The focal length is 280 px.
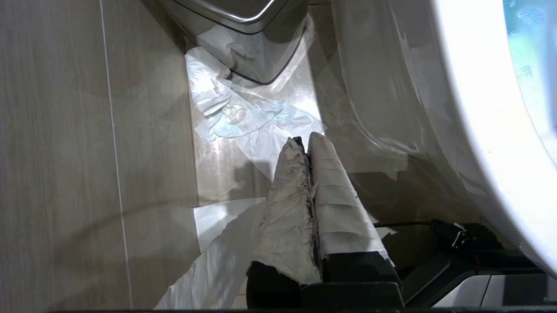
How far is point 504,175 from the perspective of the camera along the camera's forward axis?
0.644 feet

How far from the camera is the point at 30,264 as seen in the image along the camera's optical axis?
234 millimetres

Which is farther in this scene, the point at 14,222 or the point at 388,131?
the point at 388,131

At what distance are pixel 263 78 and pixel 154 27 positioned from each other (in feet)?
0.756

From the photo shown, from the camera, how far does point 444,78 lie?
20.0 centimetres

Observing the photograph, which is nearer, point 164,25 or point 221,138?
point 164,25

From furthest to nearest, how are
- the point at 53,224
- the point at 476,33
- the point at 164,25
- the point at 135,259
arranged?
the point at 164,25 → the point at 135,259 → the point at 53,224 → the point at 476,33

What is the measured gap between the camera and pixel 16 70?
234mm

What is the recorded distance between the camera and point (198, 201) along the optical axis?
2.124ft

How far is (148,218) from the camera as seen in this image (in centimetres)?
42.9

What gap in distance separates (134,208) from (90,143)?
0.377 ft

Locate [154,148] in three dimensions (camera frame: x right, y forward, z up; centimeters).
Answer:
(-20.2, 46.4, 1.9)

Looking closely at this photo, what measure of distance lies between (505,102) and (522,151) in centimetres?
3.6

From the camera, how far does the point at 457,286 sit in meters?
0.379

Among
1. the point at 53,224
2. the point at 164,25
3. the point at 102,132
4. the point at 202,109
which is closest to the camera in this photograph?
the point at 53,224

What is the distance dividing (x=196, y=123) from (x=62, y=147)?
0.370 metres

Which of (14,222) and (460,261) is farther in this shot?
(460,261)

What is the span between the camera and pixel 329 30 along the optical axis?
62.3 cm

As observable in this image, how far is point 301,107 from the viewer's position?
636 millimetres

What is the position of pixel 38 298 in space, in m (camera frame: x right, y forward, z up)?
(-0.202, 0.238, -0.116)

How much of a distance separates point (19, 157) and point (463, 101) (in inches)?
13.48

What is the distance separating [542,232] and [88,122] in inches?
16.58

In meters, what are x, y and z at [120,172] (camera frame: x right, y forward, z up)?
(-0.204, 0.367, -0.016)
